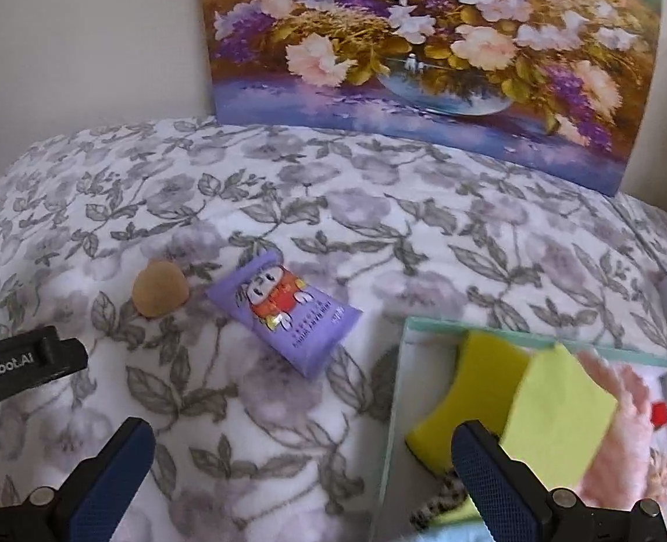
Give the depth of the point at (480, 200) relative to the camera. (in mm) 364 mm
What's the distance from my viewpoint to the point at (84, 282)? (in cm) 28.6 cm
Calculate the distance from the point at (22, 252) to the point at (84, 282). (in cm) 16.1 cm
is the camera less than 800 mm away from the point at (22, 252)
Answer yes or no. yes
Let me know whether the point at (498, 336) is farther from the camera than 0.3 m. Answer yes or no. no
